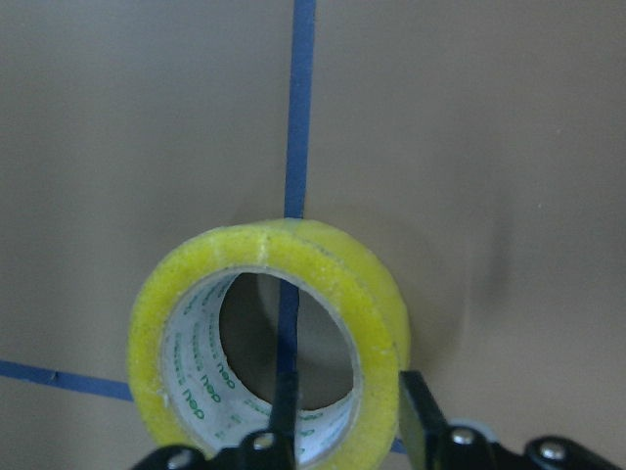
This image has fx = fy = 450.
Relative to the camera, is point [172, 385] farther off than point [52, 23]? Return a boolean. false
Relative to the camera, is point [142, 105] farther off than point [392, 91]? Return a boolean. true
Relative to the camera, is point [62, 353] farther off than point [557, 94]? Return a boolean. true
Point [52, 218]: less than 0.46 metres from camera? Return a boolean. true
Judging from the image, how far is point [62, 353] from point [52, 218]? 0.077 metres
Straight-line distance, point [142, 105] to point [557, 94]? 0.187 metres
